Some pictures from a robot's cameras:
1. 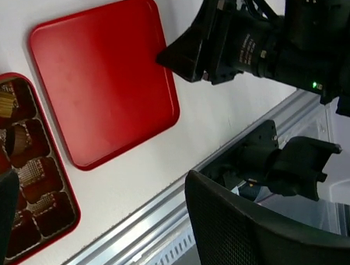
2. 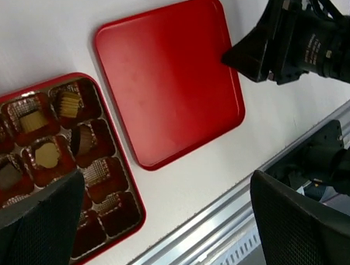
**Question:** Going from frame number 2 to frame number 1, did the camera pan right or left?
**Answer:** right

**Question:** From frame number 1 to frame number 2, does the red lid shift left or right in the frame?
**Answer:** right

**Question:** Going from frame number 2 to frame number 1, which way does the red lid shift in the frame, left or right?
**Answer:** left

